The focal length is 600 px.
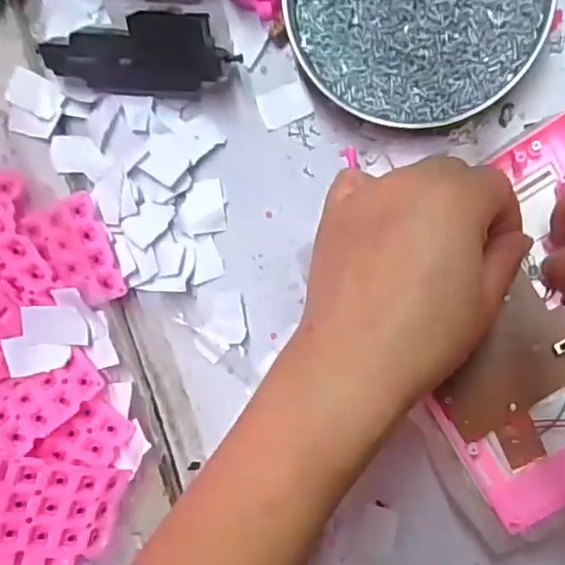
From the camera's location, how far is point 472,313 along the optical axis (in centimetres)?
22.1

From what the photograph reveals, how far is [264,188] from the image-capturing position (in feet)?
1.179

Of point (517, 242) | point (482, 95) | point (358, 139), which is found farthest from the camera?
point (358, 139)

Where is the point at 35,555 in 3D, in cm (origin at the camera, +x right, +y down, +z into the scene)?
(-12.3, 14.1, 31.8)

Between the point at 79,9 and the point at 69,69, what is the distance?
0.132ft

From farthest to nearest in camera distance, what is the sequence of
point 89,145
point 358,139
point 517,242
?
point 89,145 → point 358,139 → point 517,242

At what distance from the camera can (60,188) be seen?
1.236 ft

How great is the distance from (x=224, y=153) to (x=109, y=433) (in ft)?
0.553

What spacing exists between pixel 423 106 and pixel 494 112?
0.131ft

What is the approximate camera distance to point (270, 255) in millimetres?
356

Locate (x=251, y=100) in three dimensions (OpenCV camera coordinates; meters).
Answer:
(-0.013, -0.100, 0.365)

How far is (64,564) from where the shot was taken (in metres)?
0.322

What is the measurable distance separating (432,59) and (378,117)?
41 mm

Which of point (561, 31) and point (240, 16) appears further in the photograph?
point (240, 16)

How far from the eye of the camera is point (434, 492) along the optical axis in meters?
0.320

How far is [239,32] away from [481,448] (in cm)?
26.6

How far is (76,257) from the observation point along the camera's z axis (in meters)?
0.363

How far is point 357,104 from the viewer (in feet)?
1.083

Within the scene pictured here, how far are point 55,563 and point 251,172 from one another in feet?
0.769

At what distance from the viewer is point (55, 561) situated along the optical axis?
0.321 meters

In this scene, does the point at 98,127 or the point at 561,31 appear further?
the point at 98,127

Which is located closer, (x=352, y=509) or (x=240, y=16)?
(x=352, y=509)

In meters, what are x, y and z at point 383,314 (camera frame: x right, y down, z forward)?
(0.039, 0.013, 0.218)
